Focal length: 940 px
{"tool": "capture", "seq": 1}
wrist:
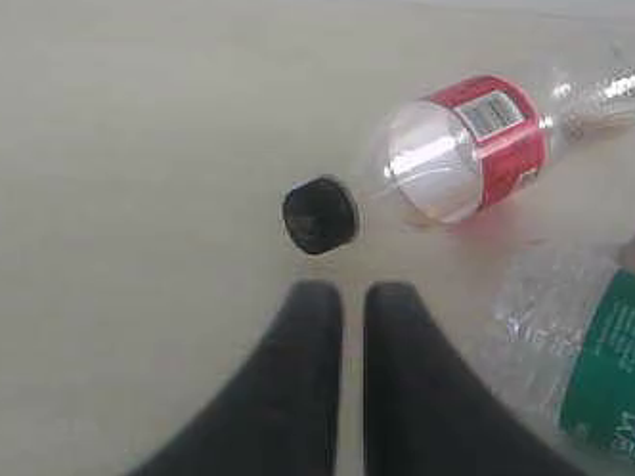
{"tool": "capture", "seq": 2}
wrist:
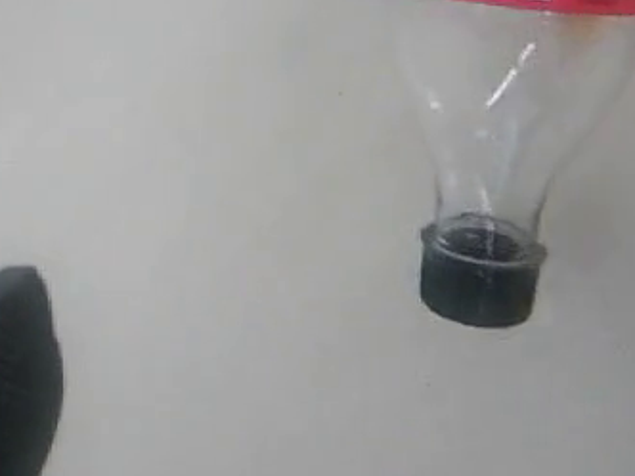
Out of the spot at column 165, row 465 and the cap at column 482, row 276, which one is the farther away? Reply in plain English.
My answer is the spot at column 165, row 465.
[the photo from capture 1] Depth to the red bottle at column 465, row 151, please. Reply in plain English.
It's roughly 42.4 cm from the lens.
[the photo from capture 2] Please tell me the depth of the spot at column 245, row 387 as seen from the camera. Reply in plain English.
It's 37.3 cm away.
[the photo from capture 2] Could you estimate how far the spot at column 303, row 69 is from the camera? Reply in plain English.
Around 32.4 cm.
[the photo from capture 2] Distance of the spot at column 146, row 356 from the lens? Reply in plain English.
The spot at column 146, row 356 sits about 41.6 cm away.
